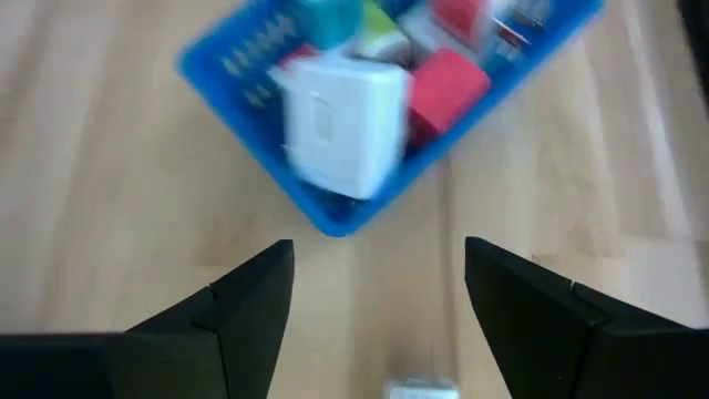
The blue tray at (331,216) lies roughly 0.033 meters from the fingertips.
